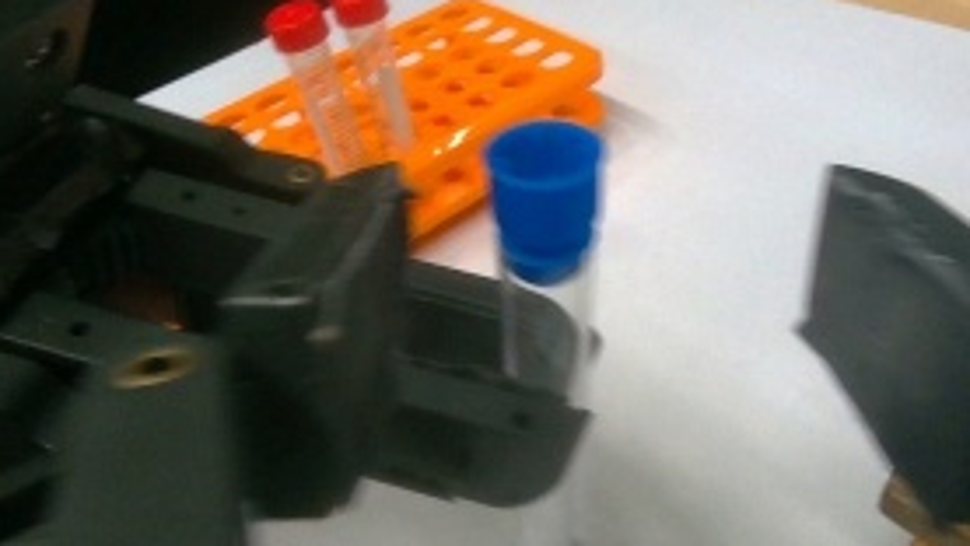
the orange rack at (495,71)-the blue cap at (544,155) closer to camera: blue cap
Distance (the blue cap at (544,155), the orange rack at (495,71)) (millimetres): 266
